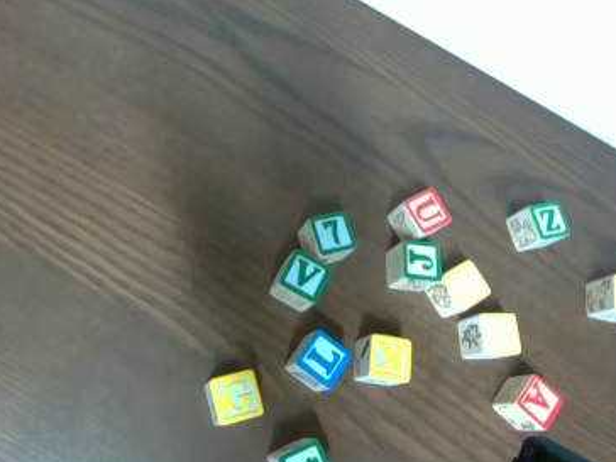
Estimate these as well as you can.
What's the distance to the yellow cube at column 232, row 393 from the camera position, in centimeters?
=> The depth is 35.4 centimeters.
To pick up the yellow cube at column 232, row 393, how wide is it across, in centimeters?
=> Somewhere near 3.3 centimeters.
